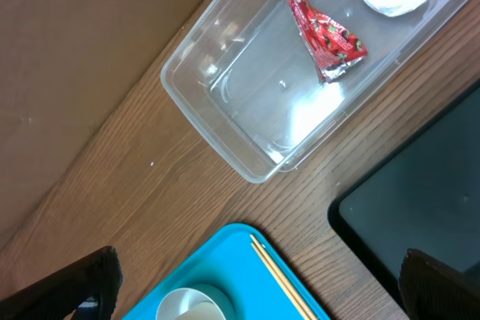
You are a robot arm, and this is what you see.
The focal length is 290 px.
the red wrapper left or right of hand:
right
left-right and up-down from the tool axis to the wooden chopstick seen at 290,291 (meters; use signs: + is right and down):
+0.042, +0.265
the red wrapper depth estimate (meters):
0.361
